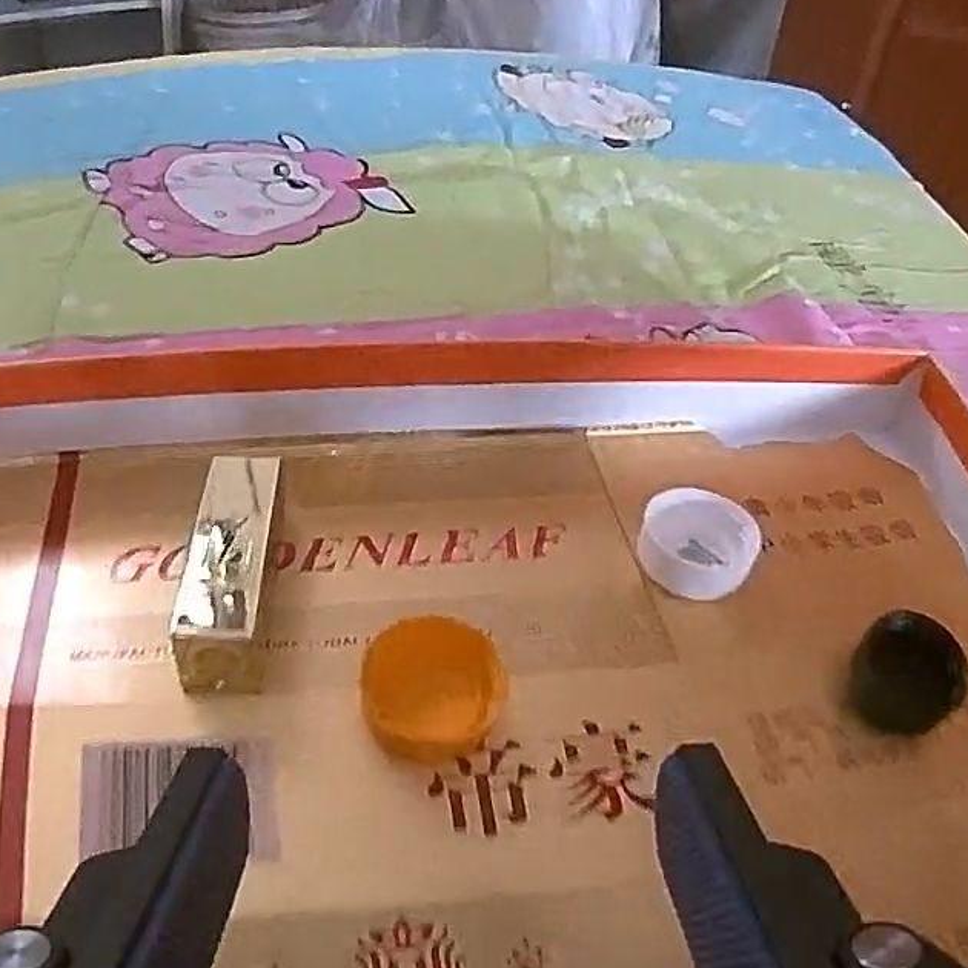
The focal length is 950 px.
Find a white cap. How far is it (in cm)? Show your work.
Location: (701, 541)
Edges: (641, 520), (753, 572)
Apparent size = √((753 - 641)² + (572 - 520)²) = 123 px
True size ≈ 3.1 cm
Depth = focal length · true size / apparent size = 950 · 3.1 / 123 = 23.9 cm
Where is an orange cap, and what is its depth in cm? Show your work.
Location: (435, 684)
Edges: (434, 615), (434, 767)
Apparent size = 767 - 615 = 152 px
True size ≈ 3.2 cm
Depth = focal length · true size / apparent size = 950 · 3.2 / 152 = 20.0 cm
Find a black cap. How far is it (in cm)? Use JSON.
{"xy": [908, 670], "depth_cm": 20.6}
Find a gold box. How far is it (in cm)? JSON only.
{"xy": [228, 578], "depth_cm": 19.9}
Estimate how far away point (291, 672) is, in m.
0.20
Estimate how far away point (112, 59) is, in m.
1.44
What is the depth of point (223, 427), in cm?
25.1
